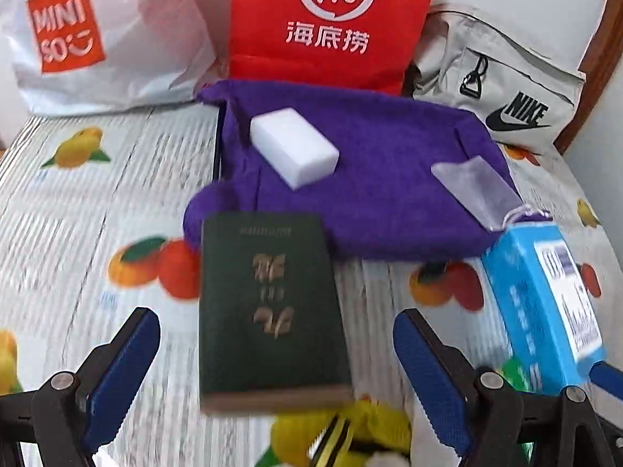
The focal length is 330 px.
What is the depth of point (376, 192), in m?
0.316
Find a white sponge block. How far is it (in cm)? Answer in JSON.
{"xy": [294, 147], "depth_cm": 29.5}
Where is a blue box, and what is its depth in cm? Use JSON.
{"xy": [548, 296], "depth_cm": 20.2}
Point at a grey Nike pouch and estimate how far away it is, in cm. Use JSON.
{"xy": [499, 91], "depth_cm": 36.1}
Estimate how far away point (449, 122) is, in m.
0.389
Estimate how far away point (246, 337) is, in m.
0.162
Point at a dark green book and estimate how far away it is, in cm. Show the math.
Location: (272, 307)
Edges: (198, 314), (339, 308)
Size in pixels = √((339 - 198)² + (314 - 308)²) = 141 px
Physical size ≈ 7.7 cm
Distance from the camera = focal length × physical size / size in pixels = 330 × 7.7 / 141 = 18.0 cm
